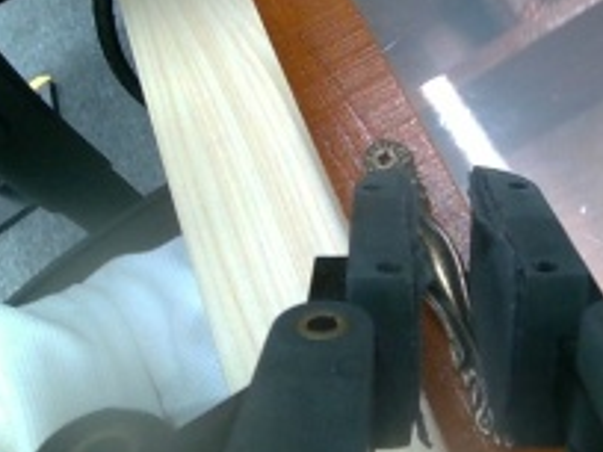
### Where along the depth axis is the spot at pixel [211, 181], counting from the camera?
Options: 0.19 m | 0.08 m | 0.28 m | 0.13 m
0.28 m

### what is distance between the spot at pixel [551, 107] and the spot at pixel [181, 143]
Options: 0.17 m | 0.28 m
0.17 m

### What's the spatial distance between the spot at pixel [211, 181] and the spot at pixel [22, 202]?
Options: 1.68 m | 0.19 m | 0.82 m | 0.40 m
1.68 m

